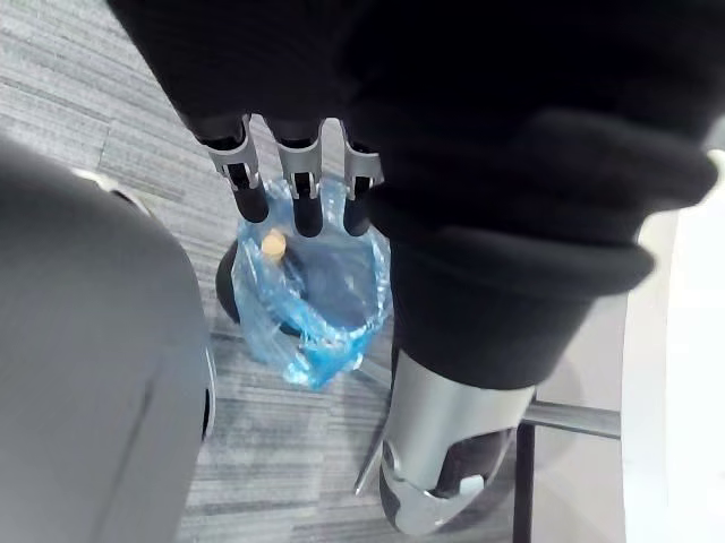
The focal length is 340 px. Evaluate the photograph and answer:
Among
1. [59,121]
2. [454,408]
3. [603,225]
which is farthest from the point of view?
[59,121]

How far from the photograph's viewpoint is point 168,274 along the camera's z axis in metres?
0.169

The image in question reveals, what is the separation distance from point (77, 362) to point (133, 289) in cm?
3.5

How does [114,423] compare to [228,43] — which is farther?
[114,423]

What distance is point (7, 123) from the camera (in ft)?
1.515

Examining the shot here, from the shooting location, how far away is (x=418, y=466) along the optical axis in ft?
0.318

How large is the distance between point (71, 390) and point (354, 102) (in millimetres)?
142

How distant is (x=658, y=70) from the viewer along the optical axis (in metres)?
0.040

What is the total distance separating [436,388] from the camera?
3.20 inches

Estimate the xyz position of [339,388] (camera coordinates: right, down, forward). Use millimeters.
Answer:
(-67, 218, 703)

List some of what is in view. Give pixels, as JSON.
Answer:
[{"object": "blue-lined small bin", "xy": [324, 298]}]

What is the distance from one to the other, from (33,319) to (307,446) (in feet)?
2.020

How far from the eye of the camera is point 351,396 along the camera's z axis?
0.718 m

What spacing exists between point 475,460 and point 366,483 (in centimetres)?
72.4

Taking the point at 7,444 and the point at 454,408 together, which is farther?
the point at 7,444

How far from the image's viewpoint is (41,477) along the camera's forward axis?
114 millimetres

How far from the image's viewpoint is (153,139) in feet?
1.830

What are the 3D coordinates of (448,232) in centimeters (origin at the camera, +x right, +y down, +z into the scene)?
(1.3, -0.9, 6.0)
